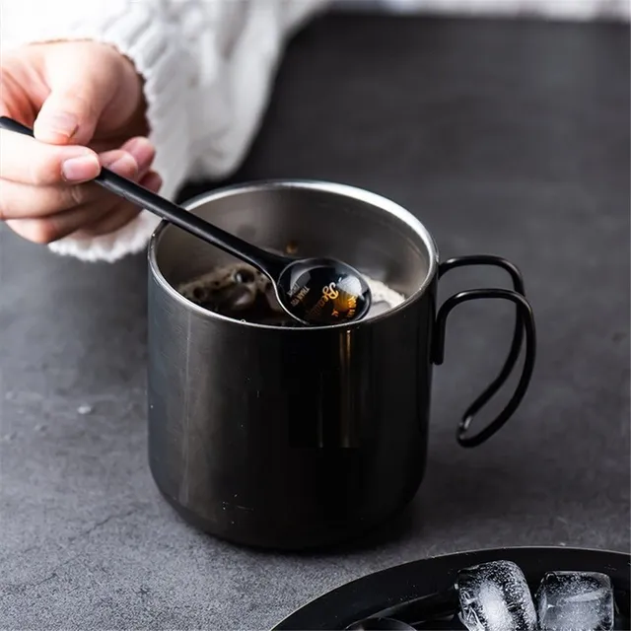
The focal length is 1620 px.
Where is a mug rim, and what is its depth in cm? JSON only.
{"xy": [313, 186], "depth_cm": 47.9}
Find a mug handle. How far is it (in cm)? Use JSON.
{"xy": [515, 345], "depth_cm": 47.4}
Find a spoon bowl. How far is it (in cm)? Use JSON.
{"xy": [322, 291], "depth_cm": 45.1}
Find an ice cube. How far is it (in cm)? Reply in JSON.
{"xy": [495, 597], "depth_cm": 43.2}
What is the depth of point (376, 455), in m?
0.447
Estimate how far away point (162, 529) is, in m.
0.474
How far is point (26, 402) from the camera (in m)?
0.521
